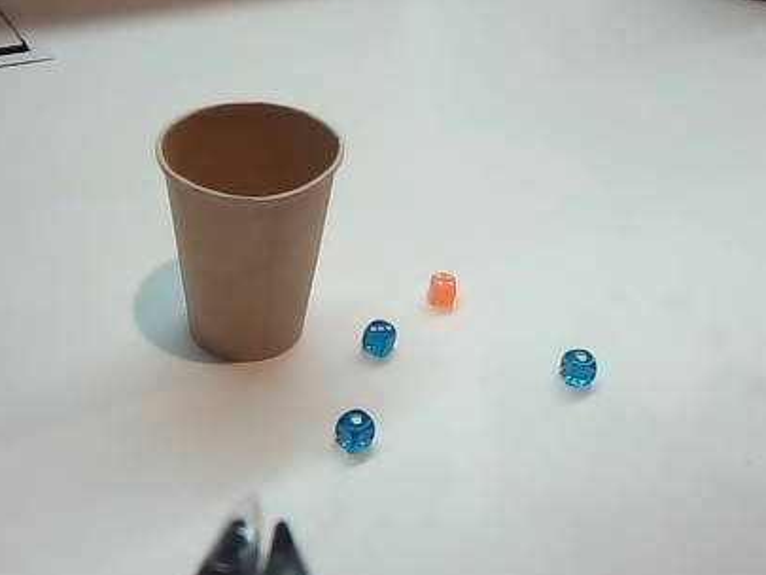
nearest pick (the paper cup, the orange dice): the paper cup
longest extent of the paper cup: 4 inches
